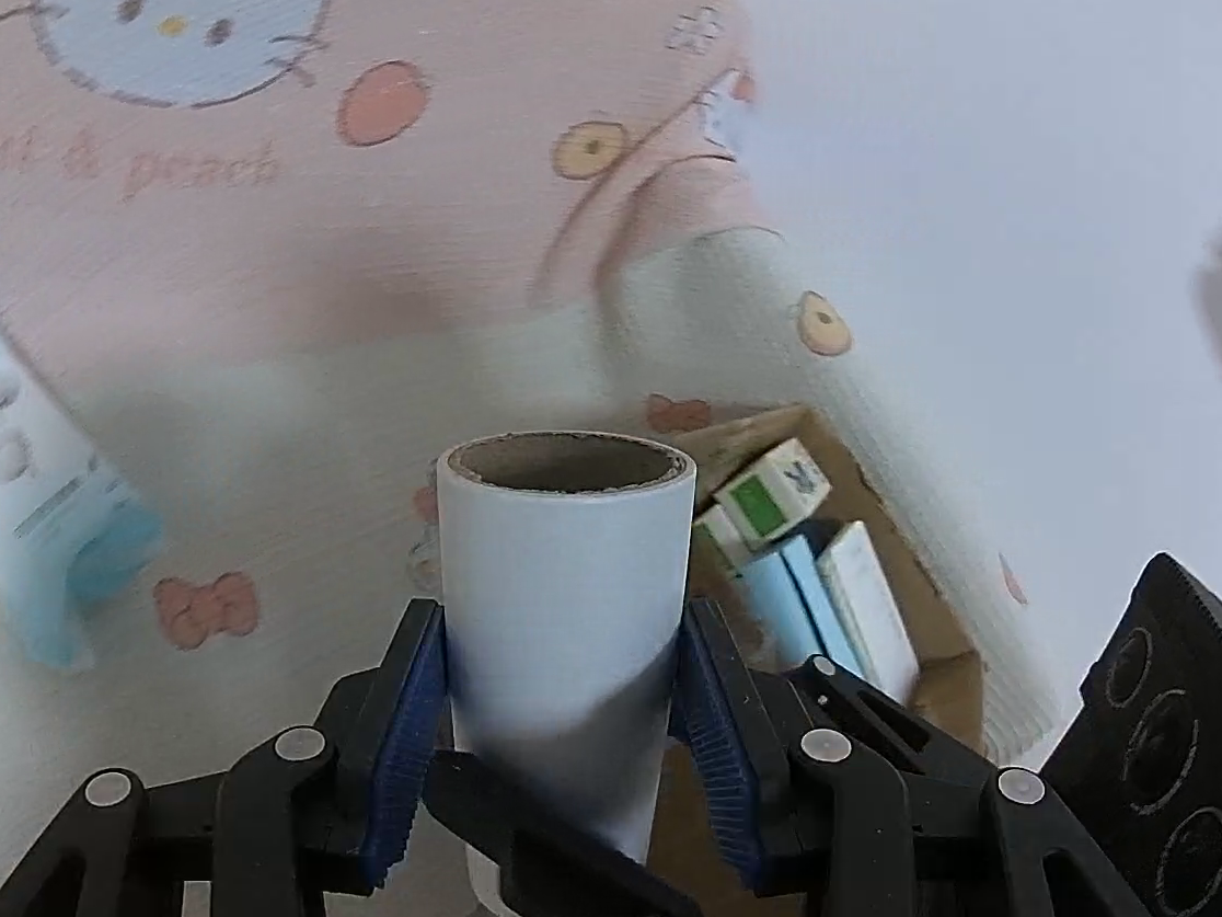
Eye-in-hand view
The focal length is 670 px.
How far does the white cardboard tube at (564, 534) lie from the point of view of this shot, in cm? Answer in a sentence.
Along the camera's viewing axis, the white cardboard tube at (564, 534) is 9.5cm out.
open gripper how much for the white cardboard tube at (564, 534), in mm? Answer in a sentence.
A grasp on the white cardboard tube at (564, 534) requires a jaw opening of about 38mm.
